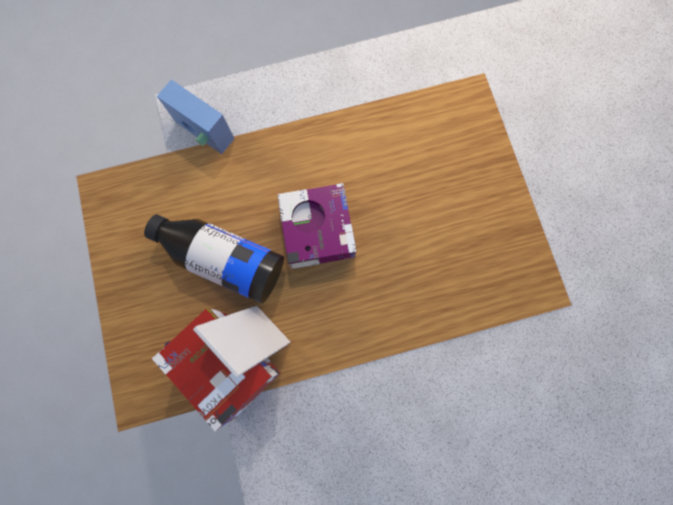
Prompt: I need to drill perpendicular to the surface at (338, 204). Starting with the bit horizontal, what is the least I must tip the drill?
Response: 90 deg.

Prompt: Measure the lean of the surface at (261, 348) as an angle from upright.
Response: 19 deg.

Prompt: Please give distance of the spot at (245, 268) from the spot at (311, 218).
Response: 99 millimetres.

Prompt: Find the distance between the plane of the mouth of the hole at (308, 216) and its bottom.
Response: 11 millimetres.

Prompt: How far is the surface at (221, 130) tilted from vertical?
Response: 0 deg.

